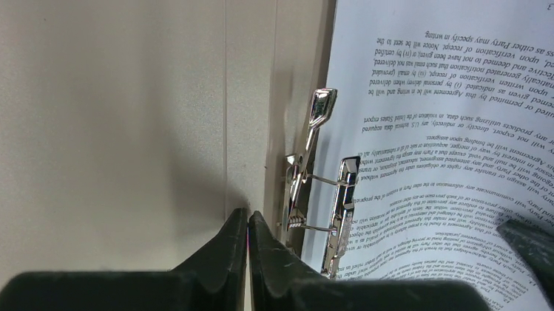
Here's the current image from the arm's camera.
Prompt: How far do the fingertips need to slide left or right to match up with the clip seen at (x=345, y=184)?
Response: right: 4.9 cm

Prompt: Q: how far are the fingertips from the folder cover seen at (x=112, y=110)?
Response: 7.4 cm

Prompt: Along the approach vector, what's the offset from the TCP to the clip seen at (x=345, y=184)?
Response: 1.6 cm

